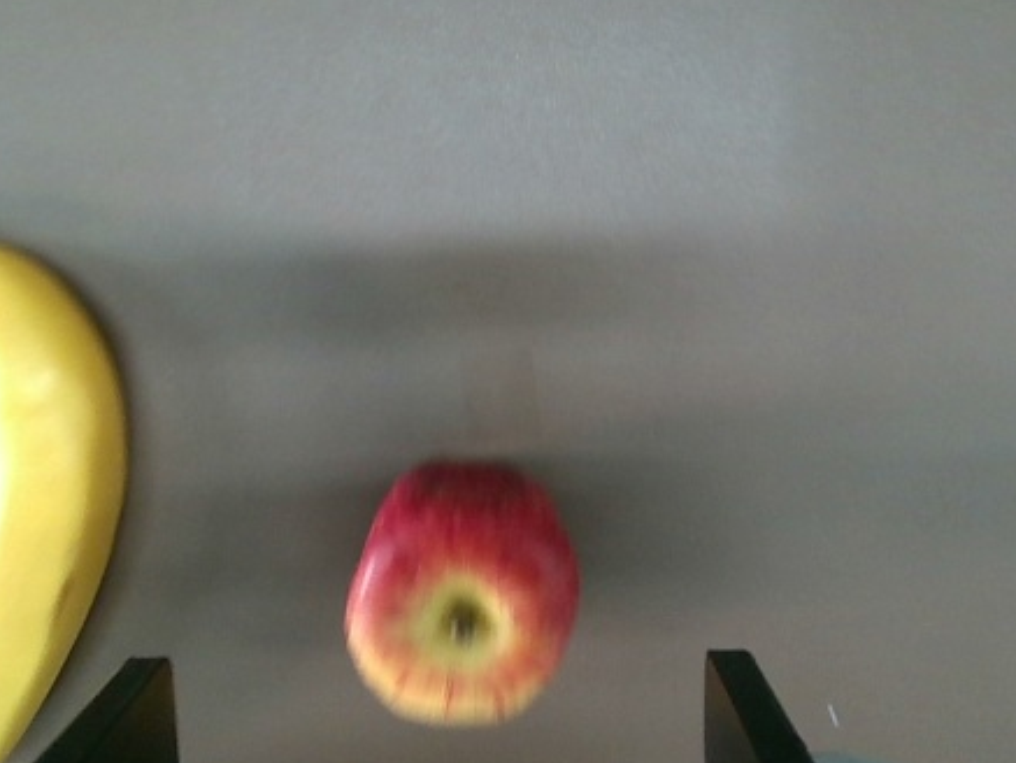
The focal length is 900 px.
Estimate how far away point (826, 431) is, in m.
0.298
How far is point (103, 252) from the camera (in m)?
0.285
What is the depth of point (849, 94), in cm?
28.0
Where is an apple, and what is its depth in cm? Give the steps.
Location: (461, 608)
Edge pixels: (360, 557), (571, 631)
Apparent size = √((571 − 360)² + (631 − 557)²) = 224 px
True size ≈ 6.2 cm
Depth = focal length × true size ÷ apparent size = 900 × 6.2 ÷ 224 = 24.9 cm
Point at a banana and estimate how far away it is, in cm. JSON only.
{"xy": [22, 347], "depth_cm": 26.6}
